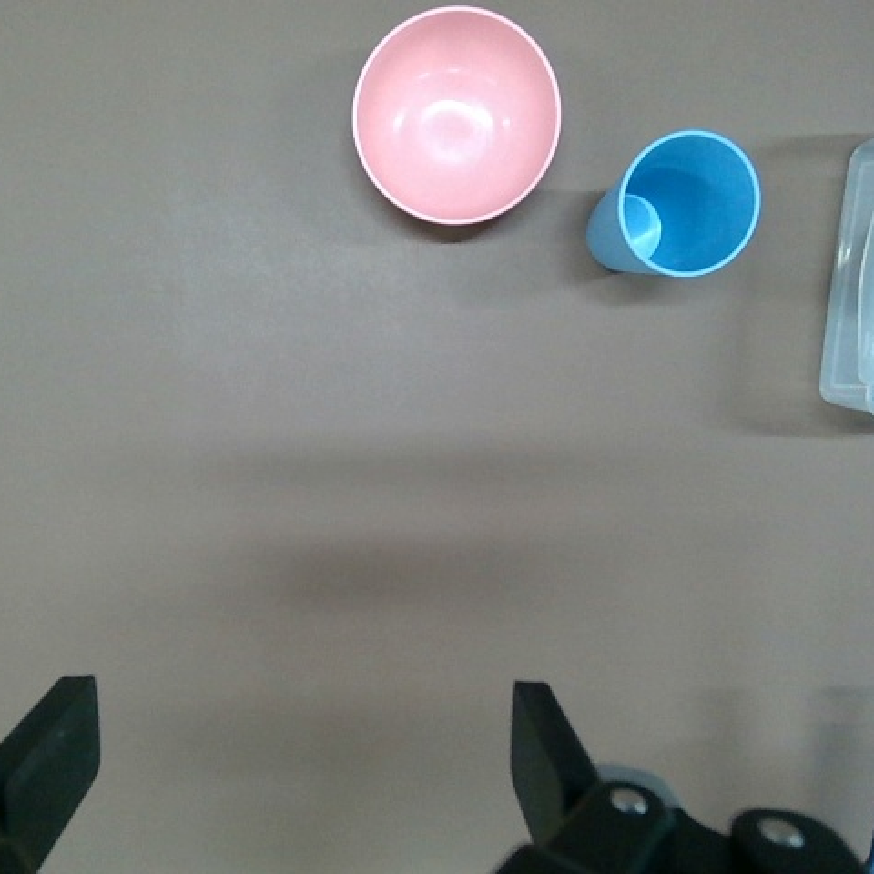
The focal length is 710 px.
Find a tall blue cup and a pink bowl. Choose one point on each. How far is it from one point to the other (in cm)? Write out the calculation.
Tall blue cup: pixel (678, 217), depth ≈ 48.6 cm
Pink bowl: pixel (456, 99), depth ≈ 48.4 cm
Difference across the image ≈ 17.4 cm
Depth difference = 48.6 − 48.4 = 0.2 cm
Straight-line distance = √(difference across the image² + depth difference²) = √(17.4² + 0.2²) = 17.4 cm
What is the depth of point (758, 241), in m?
0.512
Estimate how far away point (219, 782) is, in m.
0.573
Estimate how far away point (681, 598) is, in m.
0.549
